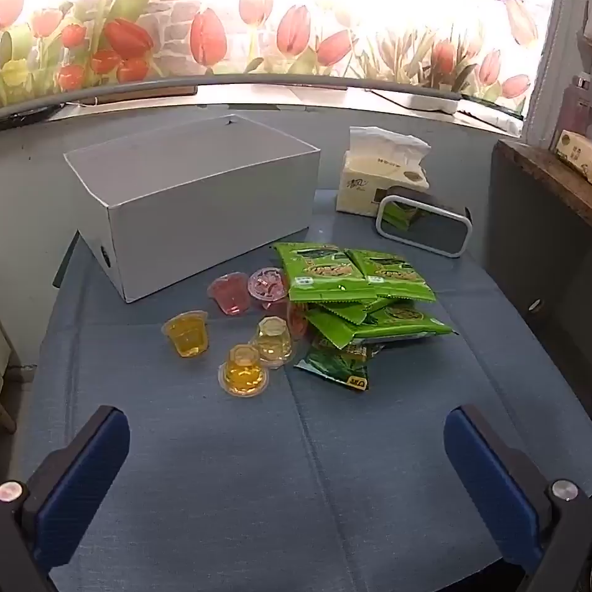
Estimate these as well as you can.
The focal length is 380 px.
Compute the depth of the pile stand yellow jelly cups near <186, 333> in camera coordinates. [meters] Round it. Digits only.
0.35

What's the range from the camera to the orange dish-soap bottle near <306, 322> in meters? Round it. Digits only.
No orange dish-soap bottle in this image.

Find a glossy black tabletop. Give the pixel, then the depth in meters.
Not found.

